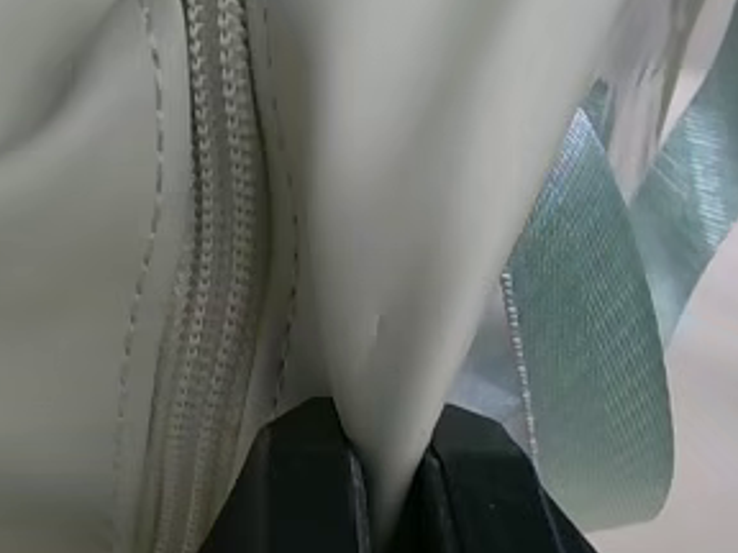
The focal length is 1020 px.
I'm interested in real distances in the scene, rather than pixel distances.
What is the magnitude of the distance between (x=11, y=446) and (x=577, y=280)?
0.064 meters

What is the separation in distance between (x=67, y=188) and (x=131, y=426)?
0.085ft

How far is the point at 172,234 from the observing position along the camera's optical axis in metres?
0.101

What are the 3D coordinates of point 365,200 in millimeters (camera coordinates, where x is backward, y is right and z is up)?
(-87, 0, 6)

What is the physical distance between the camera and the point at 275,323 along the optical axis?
0.100 m

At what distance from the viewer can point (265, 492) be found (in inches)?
2.77

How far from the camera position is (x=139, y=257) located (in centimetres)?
10.2

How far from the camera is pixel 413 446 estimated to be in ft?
0.261

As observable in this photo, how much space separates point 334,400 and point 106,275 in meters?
0.032

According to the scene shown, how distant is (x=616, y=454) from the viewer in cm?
12.8

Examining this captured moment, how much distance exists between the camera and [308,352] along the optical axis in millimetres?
94

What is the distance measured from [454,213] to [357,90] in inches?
0.60

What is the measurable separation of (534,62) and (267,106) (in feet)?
0.082

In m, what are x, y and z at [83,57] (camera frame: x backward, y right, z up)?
(-0.107, -0.030, 0.023)

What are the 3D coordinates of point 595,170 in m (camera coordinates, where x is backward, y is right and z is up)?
(-0.108, 0.023, 0.011)

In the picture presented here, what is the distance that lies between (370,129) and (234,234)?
0.74 inches

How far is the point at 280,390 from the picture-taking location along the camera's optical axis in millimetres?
101

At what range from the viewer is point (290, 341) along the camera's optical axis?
0.323 feet
